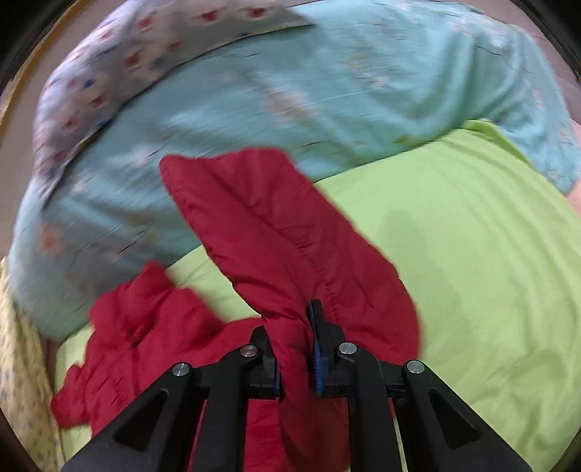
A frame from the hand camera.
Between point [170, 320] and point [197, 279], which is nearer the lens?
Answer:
point [170, 320]
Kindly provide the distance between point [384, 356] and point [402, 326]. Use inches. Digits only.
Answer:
1.1
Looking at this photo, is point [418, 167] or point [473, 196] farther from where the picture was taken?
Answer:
point [418, 167]
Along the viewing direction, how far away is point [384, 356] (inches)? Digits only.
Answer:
4.8
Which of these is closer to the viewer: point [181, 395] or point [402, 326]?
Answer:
point [181, 395]
